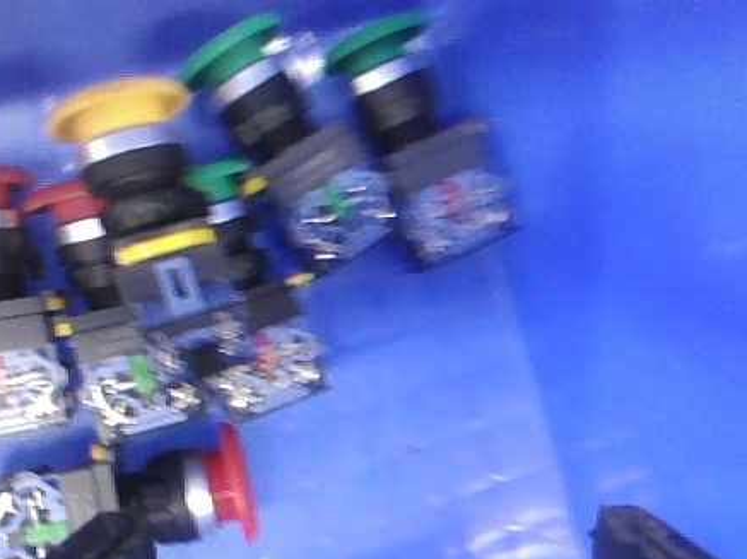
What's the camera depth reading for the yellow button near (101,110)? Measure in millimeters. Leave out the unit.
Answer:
215
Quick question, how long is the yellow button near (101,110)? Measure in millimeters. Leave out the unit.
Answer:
36
